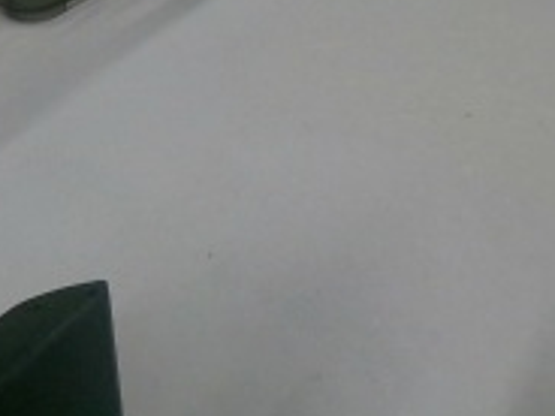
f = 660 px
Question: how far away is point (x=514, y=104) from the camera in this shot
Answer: Approx. 7.5 inches

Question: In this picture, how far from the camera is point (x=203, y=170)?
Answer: Approx. 6.7 inches

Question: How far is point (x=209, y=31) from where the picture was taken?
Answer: Approx. 8.4 inches

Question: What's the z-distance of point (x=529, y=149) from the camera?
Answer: Approx. 7.0 inches

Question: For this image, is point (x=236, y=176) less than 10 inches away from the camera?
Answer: Yes

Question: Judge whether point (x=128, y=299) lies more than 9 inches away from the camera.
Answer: No

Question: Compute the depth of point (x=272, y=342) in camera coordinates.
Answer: Approx. 5.4 inches

